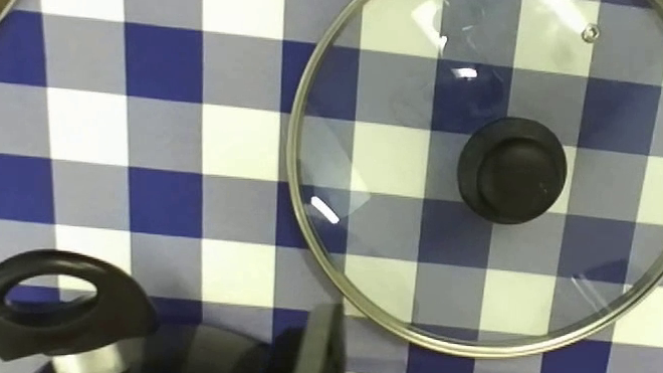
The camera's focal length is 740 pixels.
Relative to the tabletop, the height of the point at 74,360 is 9.4 cm.
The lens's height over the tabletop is 43.4 cm.
